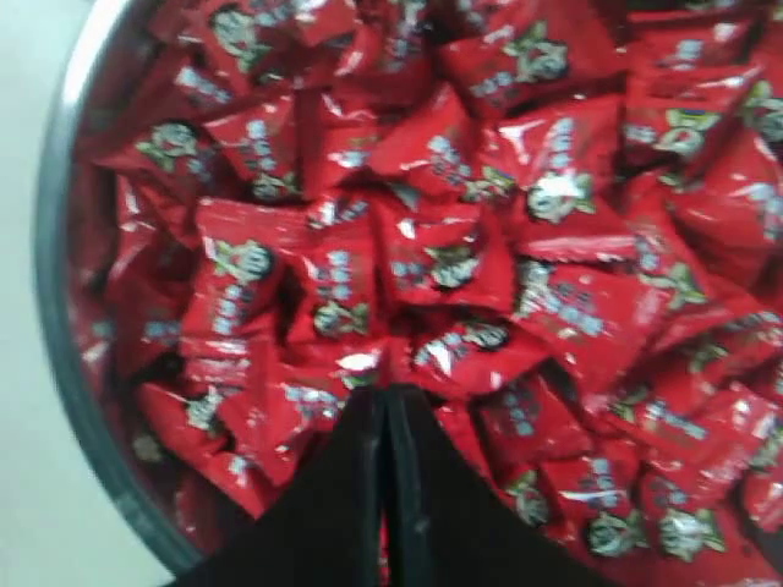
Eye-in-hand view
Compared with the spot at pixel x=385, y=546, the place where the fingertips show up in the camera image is higher.
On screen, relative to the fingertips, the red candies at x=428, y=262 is higher.
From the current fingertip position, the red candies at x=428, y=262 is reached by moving 11 millimeters to the right, 20 millimeters up and 41 millimeters forward.
